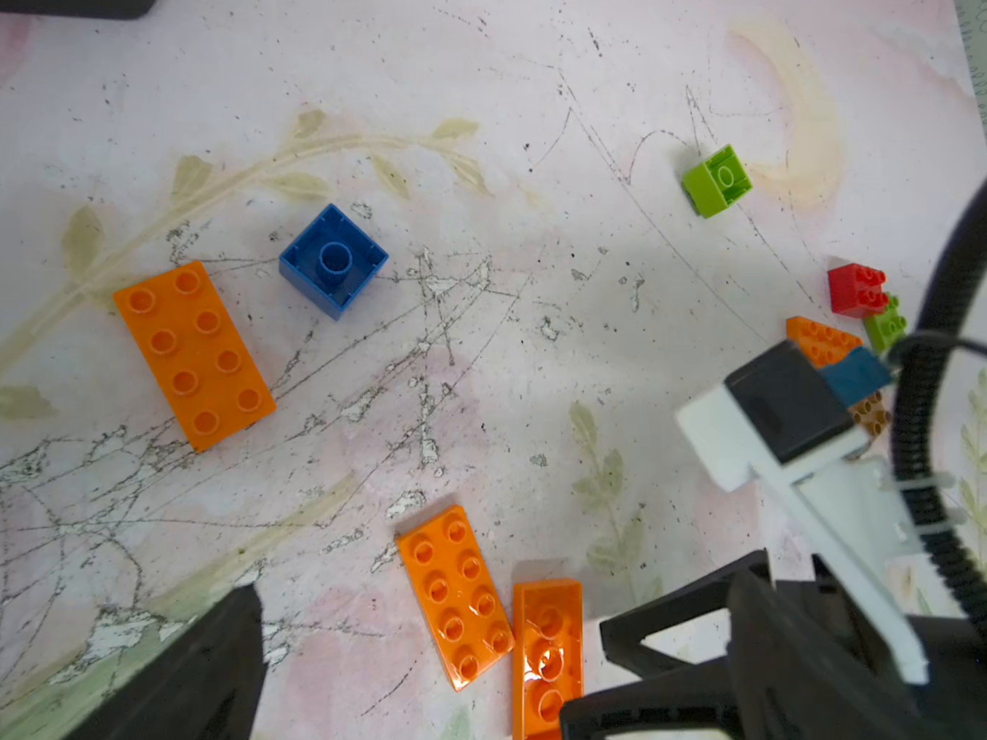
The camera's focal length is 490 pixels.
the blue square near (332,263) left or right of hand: Left
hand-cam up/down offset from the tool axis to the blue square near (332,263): Up by 1.9 centimetres
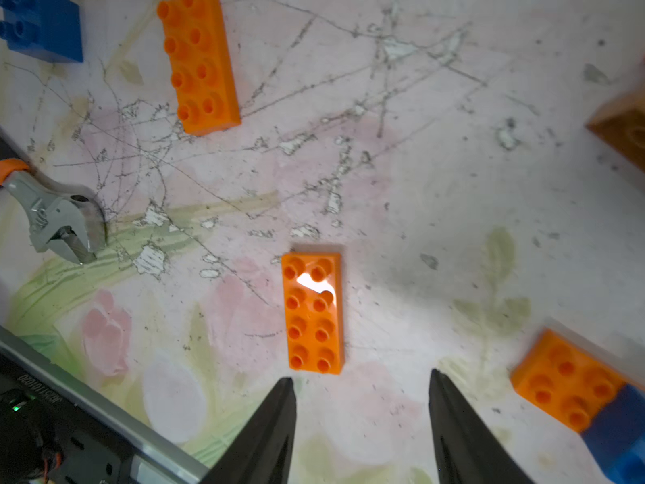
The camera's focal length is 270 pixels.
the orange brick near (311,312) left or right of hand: Left
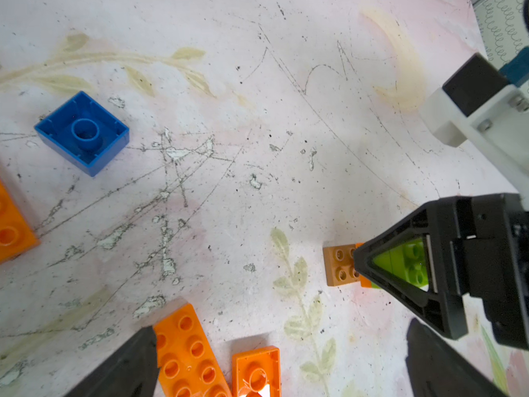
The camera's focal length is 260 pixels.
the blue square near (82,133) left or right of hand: Left
